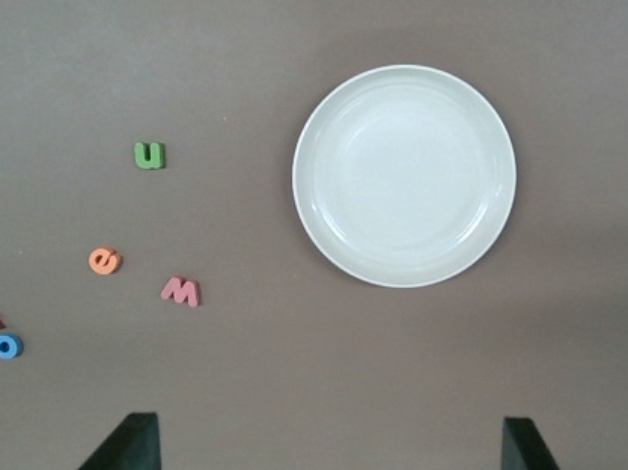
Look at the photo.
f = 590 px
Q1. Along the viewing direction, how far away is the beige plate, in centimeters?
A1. 53.6 centimetres

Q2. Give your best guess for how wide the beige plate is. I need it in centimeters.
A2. 19.9 centimetres

